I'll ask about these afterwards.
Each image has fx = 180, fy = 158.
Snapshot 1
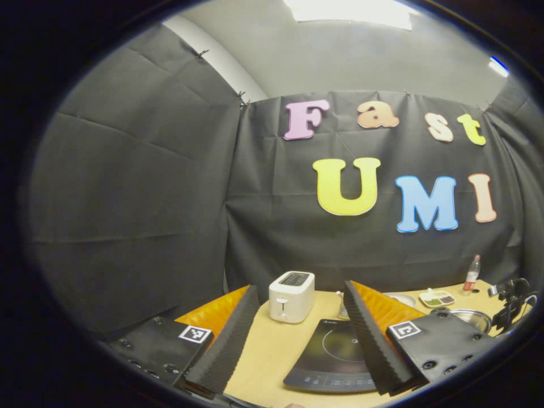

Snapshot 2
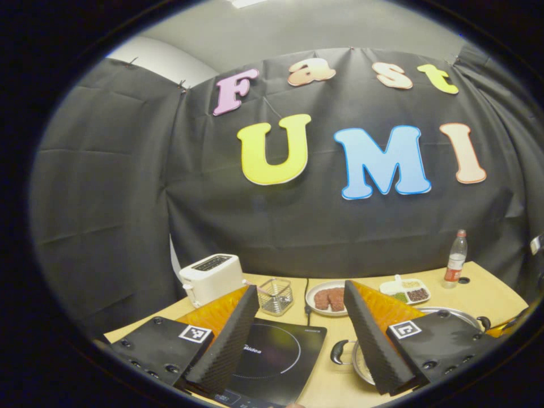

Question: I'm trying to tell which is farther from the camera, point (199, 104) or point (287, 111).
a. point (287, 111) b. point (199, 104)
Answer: b. point (199, 104)

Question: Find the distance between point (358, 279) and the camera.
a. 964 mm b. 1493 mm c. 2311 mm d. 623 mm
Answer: d. 623 mm

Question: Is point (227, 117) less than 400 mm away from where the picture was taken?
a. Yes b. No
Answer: b. No

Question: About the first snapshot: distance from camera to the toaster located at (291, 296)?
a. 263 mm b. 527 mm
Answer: b. 527 mm

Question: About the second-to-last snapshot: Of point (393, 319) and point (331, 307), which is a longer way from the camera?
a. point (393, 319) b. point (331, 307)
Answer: b. point (331, 307)

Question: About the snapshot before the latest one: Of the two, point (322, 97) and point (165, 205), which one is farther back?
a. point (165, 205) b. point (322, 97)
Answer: b. point (322, 97)

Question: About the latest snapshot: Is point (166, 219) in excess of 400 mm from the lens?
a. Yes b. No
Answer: a. Yes

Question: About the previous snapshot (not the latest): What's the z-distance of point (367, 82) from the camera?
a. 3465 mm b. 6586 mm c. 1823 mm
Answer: c. 1823 mm

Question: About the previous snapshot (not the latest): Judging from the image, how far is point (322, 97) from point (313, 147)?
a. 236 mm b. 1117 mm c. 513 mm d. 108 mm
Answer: c. 513 mm

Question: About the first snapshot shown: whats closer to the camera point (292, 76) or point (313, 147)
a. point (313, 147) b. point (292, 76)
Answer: a. point (313, 147)

